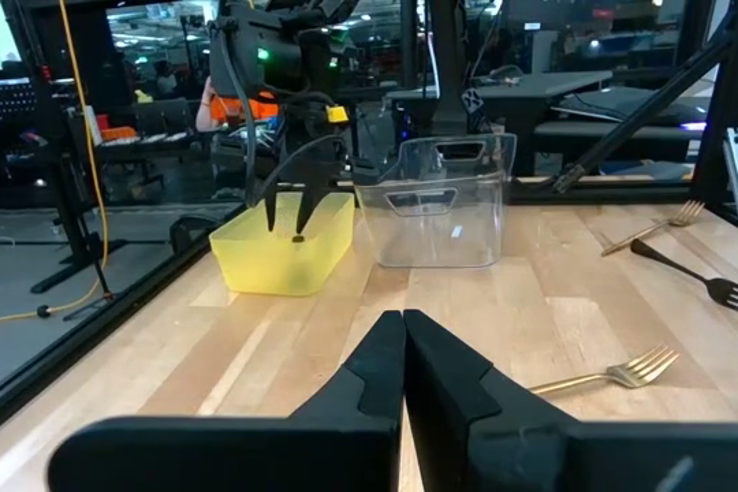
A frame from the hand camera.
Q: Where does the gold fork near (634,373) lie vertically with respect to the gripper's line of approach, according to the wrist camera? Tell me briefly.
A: Move 145 mm down.
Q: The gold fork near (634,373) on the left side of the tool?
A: no
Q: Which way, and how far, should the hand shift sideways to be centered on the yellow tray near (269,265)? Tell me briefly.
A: I'd say 106 mm left.
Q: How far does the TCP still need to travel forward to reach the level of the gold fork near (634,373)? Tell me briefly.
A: 185 mm from the fingertips.
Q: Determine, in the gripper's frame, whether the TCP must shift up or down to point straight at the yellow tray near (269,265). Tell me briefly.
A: Move the gripper down.
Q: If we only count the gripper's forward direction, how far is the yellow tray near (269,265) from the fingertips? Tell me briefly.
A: About 349 mm.
